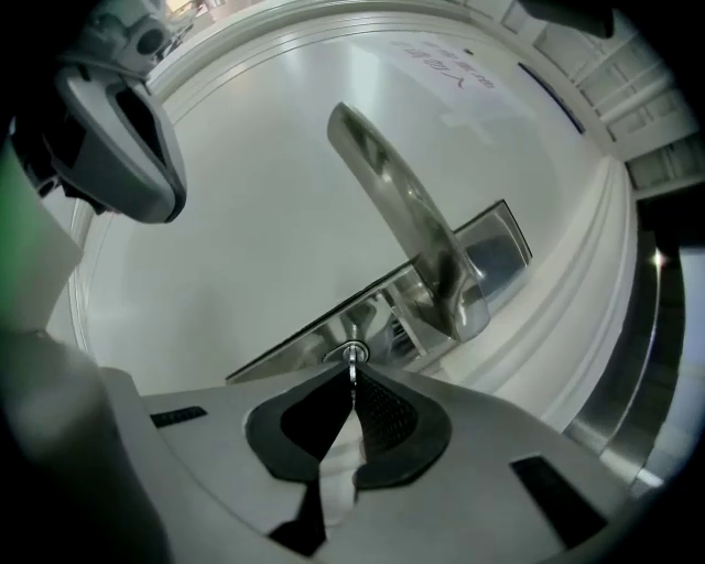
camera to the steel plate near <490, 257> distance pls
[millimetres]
About 120 mm
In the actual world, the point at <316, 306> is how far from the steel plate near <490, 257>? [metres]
About 0.154 m
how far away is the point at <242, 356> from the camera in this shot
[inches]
About 5.2 in
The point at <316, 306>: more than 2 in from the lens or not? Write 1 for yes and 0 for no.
1
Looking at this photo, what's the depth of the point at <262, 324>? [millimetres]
About 131 mm
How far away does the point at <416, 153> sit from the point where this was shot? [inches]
About 5.1 in
